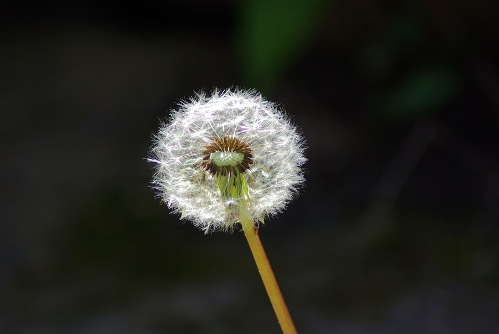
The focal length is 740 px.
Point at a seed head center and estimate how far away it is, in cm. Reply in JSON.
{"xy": [226, 158], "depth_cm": 22.8}
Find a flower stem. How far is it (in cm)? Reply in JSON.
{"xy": [268, 278], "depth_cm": 19.3}
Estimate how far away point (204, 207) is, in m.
0.245
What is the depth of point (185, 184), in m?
0.251
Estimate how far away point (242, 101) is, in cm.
28.0
